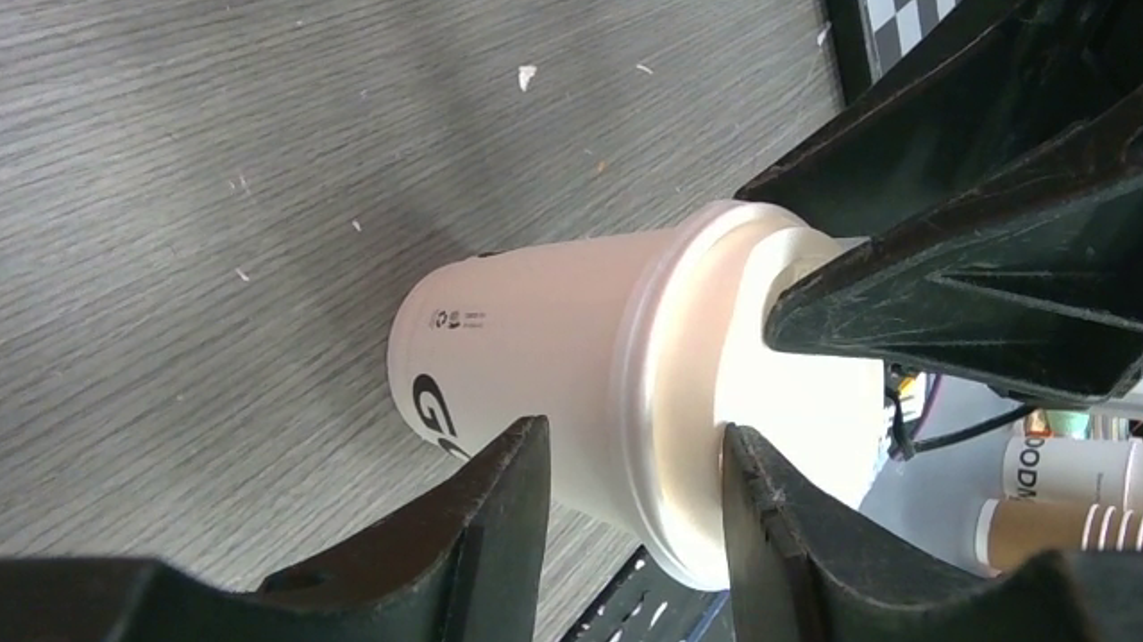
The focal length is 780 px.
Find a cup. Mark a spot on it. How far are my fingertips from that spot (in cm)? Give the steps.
Where the fingertips would meet: at (630, 435), depth: about 14.9 cm
Cup: at (594, 333), depth: about 16.0 cm
Forward = object depth - fingertip depth = 16.0 - 14.9 = 1.1 cm
Right of the fingertips: about -0.8 cm
Down from the fingertips: about -2.0 cm
Straight-line distance = sqrt(forward^2 + right^2 + down^2) = sqrt(1.1^2 + (-0.8)^2 + (-2.0)^2) = 2.4 cm
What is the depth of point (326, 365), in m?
0.21
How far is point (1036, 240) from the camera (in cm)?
15.4
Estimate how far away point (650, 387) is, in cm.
14.7
